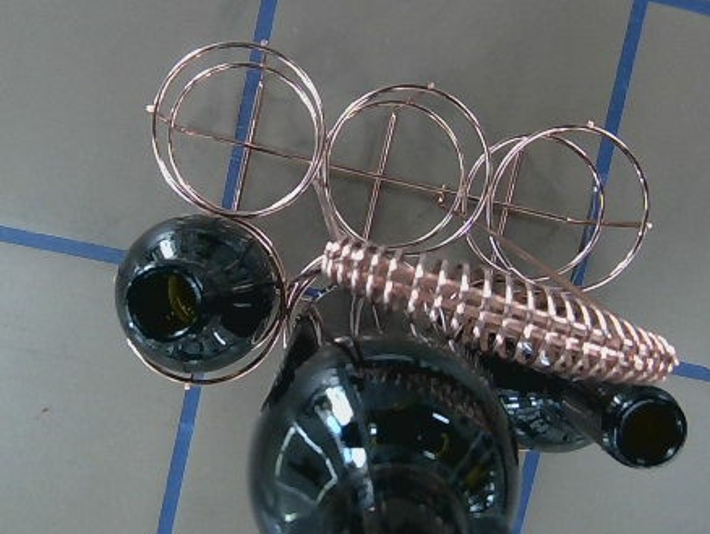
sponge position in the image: sponge not visible
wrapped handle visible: true
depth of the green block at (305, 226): not in this picture
